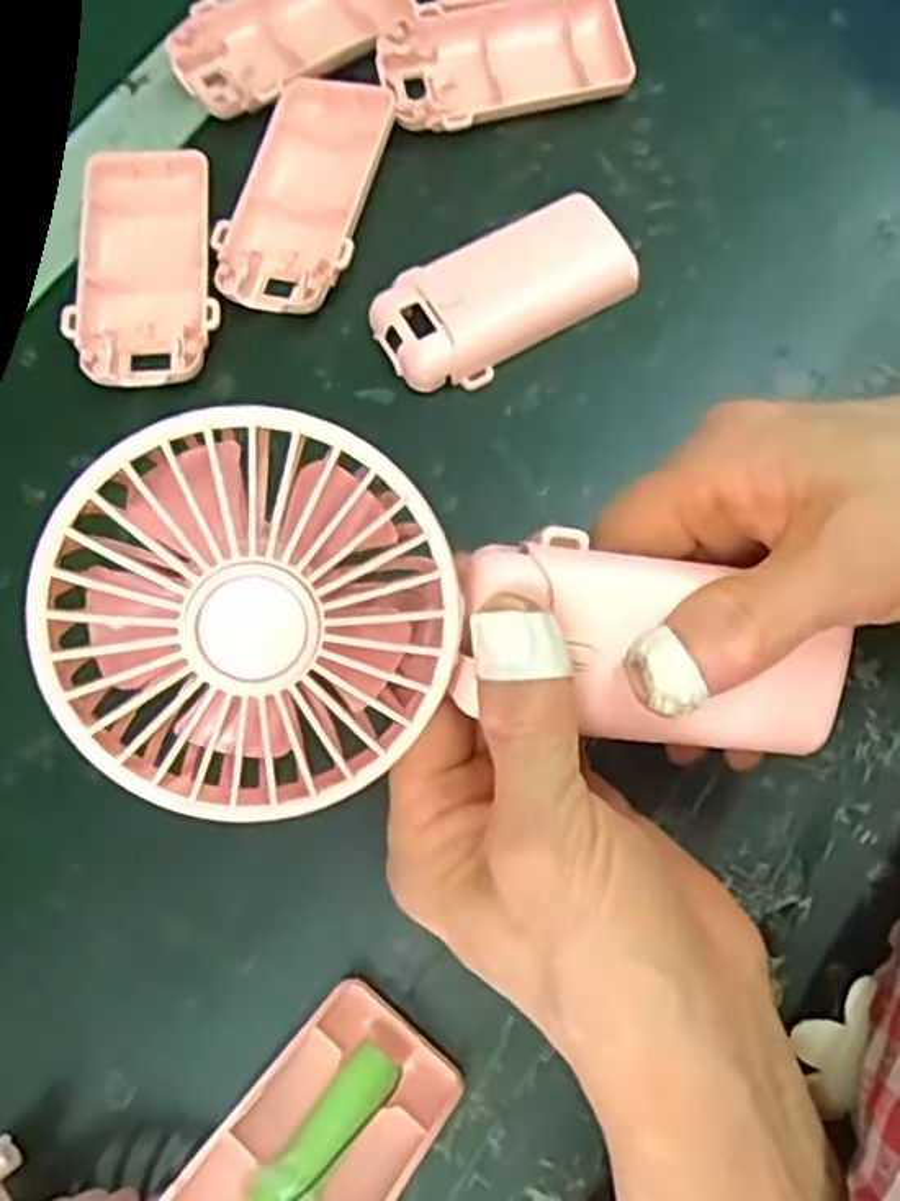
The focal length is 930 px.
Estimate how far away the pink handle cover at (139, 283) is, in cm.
34.0
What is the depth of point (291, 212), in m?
0.337
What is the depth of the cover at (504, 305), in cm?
33.6
